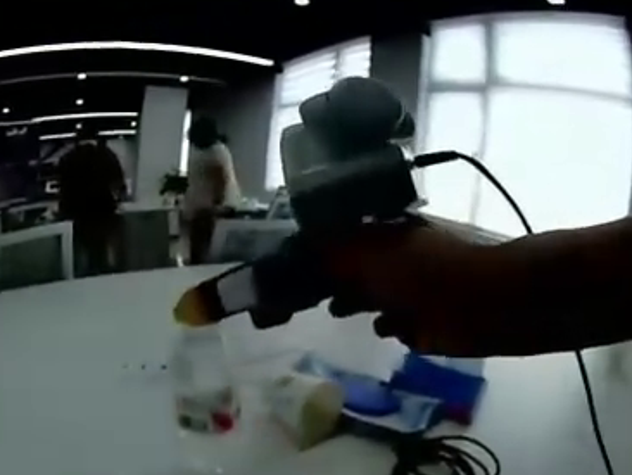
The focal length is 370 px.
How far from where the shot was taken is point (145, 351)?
20.90 inches

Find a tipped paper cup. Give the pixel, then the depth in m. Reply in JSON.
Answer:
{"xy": [308, 406], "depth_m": 0.359}

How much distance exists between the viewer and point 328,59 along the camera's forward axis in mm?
3899

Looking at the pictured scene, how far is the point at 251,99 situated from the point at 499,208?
3944mm

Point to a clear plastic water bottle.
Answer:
(206, 396)

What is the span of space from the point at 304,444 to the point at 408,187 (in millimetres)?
305

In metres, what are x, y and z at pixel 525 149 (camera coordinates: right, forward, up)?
(1.401, 2.182, 0.683)

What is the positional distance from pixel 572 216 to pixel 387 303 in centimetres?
234.2

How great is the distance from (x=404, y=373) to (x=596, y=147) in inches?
86.02

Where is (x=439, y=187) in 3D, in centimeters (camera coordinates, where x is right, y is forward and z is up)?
(97.7, 283.6, 43.6)

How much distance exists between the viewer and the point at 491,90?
237.6cm

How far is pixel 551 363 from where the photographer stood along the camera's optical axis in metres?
0.58

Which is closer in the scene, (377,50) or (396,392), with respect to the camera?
(396,392)

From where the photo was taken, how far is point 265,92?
475.7 centimetres

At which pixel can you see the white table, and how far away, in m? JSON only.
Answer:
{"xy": [42, 410], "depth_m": 0.344}

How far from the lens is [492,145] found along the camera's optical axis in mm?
2407

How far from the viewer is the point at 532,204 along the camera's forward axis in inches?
84.99

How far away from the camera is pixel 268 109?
15.462ft

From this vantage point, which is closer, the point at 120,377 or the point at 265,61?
the point at 120,377

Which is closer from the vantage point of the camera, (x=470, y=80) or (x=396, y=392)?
(x=396, y=392)
